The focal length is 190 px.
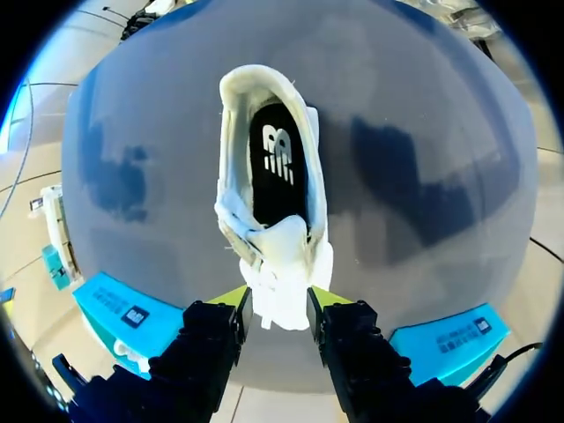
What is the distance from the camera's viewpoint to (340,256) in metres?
0.234

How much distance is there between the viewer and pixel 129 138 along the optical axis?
0.759ft

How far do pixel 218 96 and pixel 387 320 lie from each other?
442 millimetres

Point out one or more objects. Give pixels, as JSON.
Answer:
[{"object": "white tongue", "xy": [279, 264]}]

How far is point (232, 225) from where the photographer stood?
0.136 meters

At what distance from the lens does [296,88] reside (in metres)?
0.188

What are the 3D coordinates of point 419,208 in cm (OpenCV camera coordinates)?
(19.0, -1.0, 20.2)

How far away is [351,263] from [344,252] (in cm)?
2.1

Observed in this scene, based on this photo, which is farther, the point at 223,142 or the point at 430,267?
the point at 430,267

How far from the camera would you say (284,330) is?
0.283 m

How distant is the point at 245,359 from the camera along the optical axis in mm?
329

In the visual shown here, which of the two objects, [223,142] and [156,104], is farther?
[156,104]

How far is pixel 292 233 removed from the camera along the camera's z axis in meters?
0.138

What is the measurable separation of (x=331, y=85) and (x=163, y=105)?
0.813ft

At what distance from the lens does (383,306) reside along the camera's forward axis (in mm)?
247

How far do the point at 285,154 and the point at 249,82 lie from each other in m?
0.085

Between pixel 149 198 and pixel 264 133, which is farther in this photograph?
pixel 149 198

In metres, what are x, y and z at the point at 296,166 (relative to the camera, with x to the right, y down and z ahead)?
(0.015, -0.047, 0.172)
